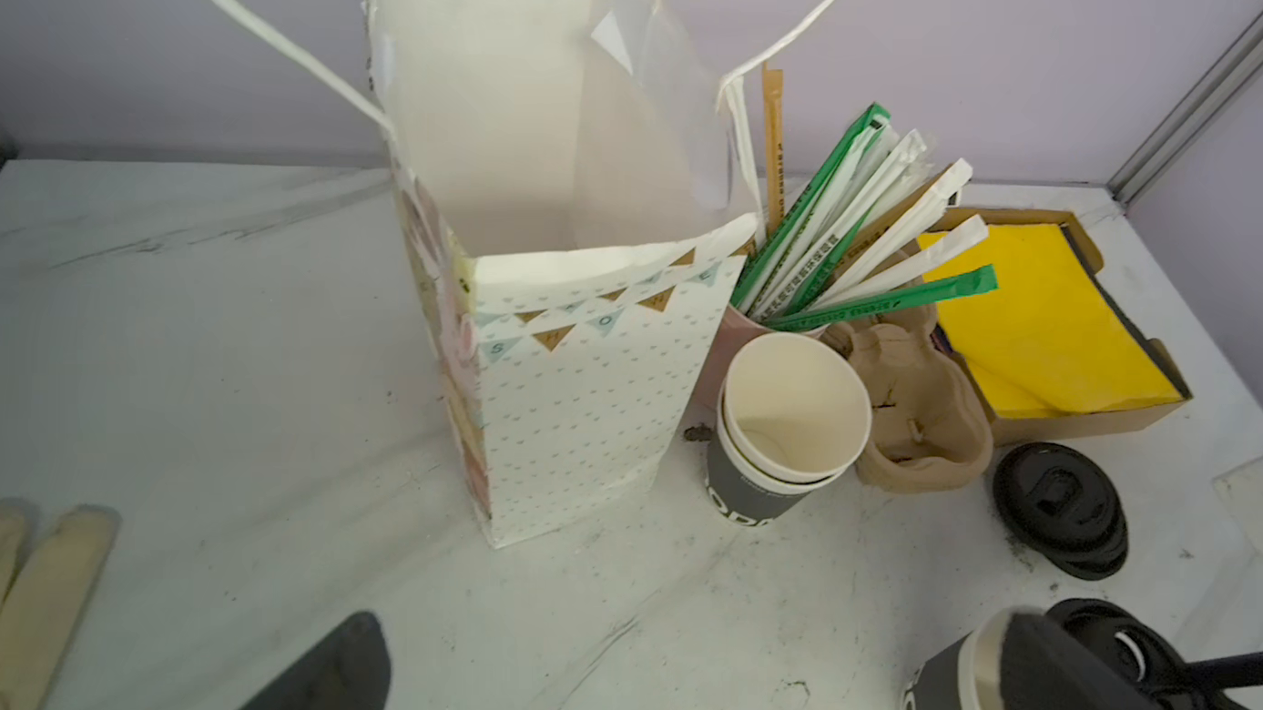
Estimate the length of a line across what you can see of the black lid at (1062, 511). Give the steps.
Physical size ≈ 8.0 cm
Edges: (1036, 549), (1096, 465)
Size in the image = √((1096 − 1036)² + (549 − 465)²) = 103 px
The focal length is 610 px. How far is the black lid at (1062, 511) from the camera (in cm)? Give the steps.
Depth = focal length × physical size / size in the image = 610 × 8.0 / 103 = 47.4 cm
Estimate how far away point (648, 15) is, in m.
0.32
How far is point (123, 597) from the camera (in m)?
0.35
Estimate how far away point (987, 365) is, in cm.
52.2
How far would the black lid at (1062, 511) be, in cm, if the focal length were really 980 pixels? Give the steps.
Depth = focal length × physical size / size in the image = 980 × 8.0 / 103 = 76.1 cm
